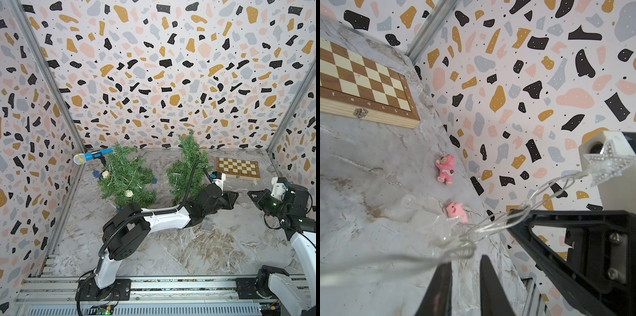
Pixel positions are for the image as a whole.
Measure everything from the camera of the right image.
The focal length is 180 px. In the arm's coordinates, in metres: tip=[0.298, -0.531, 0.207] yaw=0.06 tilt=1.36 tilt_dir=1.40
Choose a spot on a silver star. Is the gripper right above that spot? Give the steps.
Silver star: at (611, 164)
Spot straight below the gripper: (337, 309)
Gap right in the picture ≈ 0.078 m
Gap up in the picture ≈ 0.069 m
Picture right, in the arm's axes = (cos(yaw), sin(yaw)) = (cos(0.06), sin(0.06)) = (0.998, 0.060)
Picture up, in the arm's axes = (-sin(yaw), cos(yaw)) = (-0.060, 0.998)
Move = gap right × picture right + gap up × picture up = 0.078 × (0.998, 0.060) + 0.069 × (-0.060, 0.998) = (0.074, 0.074) m
Goal = tip + move = (0.298, -0.531) + (0.074, 0.074) = (0.372, -0.457) m
Length of the move = √(0.074² + 0.074²) = 0.105 m
Lined up (within 0.02 m)? 0.105 ≥ 0.02, so no
